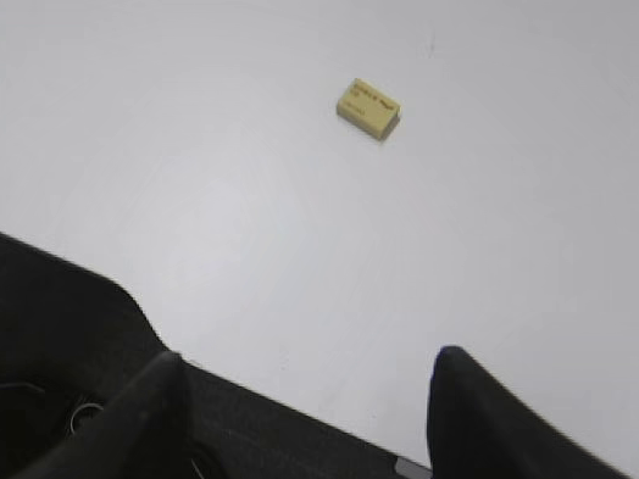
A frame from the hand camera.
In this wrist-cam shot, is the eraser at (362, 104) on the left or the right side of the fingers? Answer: Should be right.
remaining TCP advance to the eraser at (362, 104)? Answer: About 256 mm along the axis.
